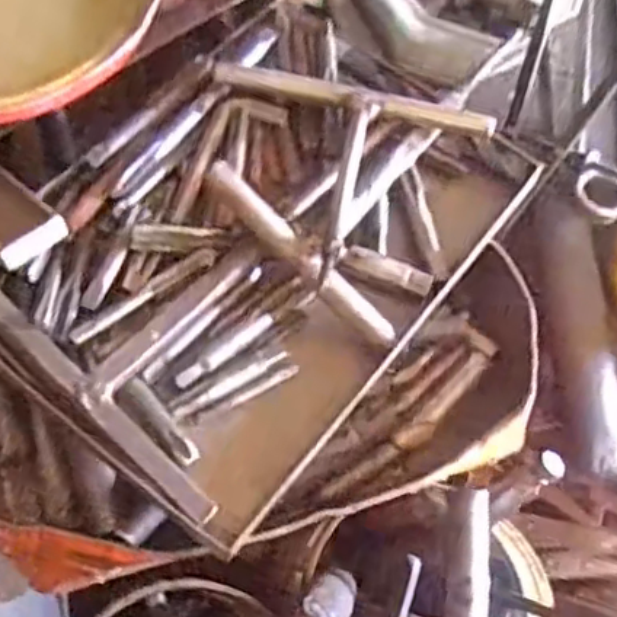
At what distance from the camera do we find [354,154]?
386 millimetres

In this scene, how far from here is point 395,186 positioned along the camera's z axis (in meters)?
0.41

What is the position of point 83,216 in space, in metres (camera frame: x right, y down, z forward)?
(-0.101, -0.041, 0.375)

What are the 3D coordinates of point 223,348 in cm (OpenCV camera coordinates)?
(-3.7, 1.7, 36.0)

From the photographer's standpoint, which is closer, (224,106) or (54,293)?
(54,293)

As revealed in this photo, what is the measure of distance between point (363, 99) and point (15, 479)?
233 mm

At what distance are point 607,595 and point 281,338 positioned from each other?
447 mm

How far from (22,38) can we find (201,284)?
152mm

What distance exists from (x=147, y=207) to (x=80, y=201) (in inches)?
1.19

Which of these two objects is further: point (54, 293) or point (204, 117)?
point (204, 117)

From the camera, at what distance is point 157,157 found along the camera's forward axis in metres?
0.39

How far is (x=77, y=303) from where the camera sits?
0.35 metres

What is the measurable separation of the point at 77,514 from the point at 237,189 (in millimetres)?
154

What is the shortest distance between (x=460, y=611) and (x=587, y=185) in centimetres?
26.6

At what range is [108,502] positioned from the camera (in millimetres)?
355

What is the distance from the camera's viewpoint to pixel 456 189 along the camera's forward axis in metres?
0.42

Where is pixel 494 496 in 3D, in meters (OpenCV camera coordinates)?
(0.117, 0.121, 0.554)

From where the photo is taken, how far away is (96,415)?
0.33 metres

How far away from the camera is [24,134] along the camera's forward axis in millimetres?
450

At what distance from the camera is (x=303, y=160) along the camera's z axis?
1.363 ft
